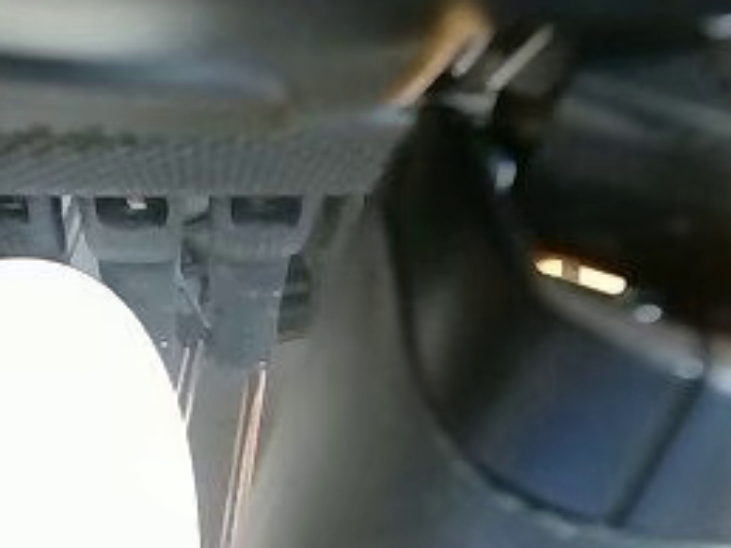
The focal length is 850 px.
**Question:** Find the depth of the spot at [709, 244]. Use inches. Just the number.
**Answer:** 2.2

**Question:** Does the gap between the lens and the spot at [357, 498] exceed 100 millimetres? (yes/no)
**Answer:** No.

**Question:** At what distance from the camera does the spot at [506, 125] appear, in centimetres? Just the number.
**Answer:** 5.4

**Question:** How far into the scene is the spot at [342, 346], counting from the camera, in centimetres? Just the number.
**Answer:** 5.4

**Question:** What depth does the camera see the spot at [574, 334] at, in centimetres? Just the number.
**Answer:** 4.5

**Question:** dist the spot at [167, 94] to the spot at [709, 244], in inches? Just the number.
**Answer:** 1.3

